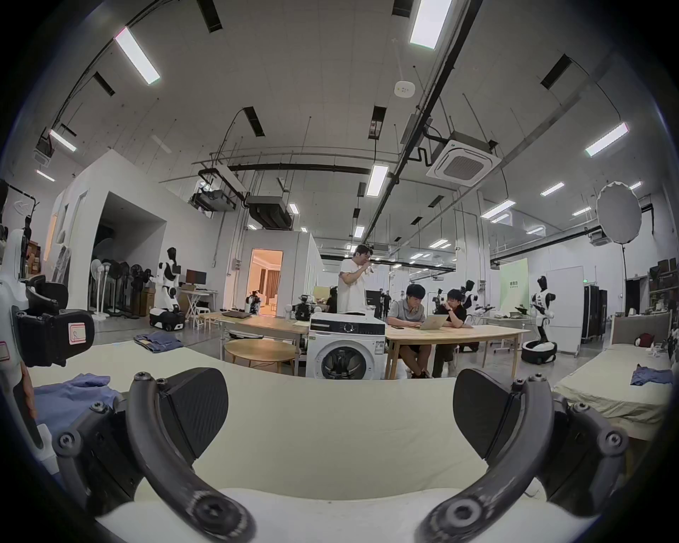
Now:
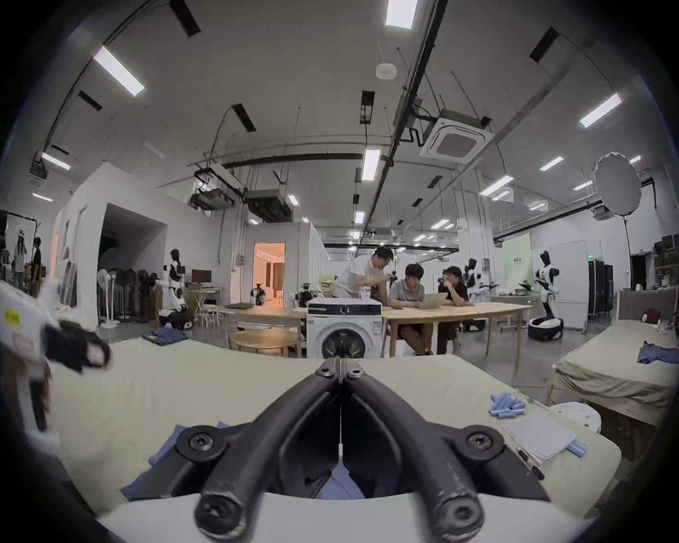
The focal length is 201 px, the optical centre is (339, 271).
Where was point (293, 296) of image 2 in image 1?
[290, 307]
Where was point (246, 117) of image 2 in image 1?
[256, 121]
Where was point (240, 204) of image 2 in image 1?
[241, 208]
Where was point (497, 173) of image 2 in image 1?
[498, 196]
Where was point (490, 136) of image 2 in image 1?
[497, 160]
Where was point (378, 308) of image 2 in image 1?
[382, 327]
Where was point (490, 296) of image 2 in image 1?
[484, 318]
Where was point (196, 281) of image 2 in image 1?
[190, 282]
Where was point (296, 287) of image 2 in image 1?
[291, 297]
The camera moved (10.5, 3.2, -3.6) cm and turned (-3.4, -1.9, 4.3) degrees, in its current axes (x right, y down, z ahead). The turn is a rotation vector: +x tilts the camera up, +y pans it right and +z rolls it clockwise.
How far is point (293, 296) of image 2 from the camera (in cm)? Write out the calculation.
In image 1: (290, 307)
Lens distortion: small
Without the rotation = (290, 307) rotated by (3.4, 1.9, -4.3) degrees = (300, 298)
Parallax in x = 300 - 293 = 7 px, too small to triangulate
Depth by eye ≈ 303.5 cm
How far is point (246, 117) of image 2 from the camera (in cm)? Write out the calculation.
In image 1: (256, 121)
Lens distortion: too large to triangulate
Depth by eye ≈ 403.8 cm
